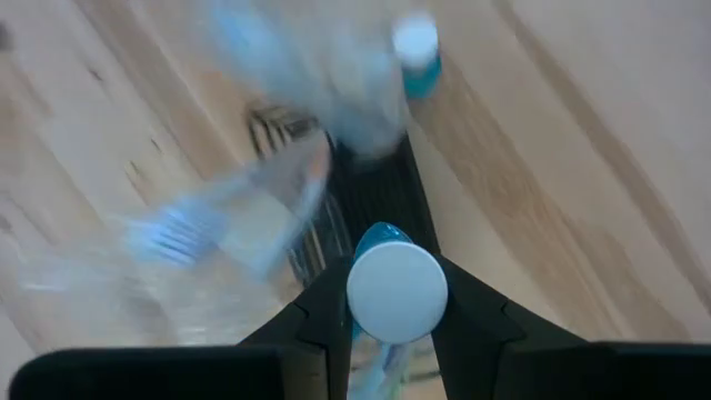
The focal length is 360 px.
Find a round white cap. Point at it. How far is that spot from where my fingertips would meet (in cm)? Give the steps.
Where the fingertips would meet: at (391, 266), depth ≈ 11.0 cm
Round white cap: at (396, 287), depth ≈ 7.8 cm
Forward = object depth - fingertip depth = 7.8 - 11.0 = -3.2 cm
Right of the fingertips ≈ -0.2 cm
Down from the fingertips ≈ -0.1 cm
Straight-line distance = sqrt(forward^2 + right^2 + down^2) = sqrt((-3.2)^2 + (-0.2)^2 + (-0.1)^2) = 3.2 cm
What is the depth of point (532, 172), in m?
0.260
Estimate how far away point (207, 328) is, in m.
0.300
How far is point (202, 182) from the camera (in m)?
0.291
